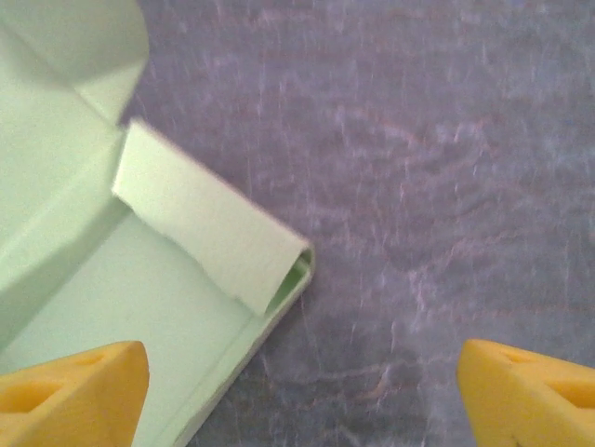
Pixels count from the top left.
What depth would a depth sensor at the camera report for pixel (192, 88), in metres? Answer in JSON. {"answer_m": 0.216}
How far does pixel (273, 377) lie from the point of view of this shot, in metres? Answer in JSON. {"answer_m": 0.163}
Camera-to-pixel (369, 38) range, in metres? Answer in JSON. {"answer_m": 0.218}
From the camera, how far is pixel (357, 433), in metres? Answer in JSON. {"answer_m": 0.153}
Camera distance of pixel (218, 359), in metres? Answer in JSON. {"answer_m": 0.165}
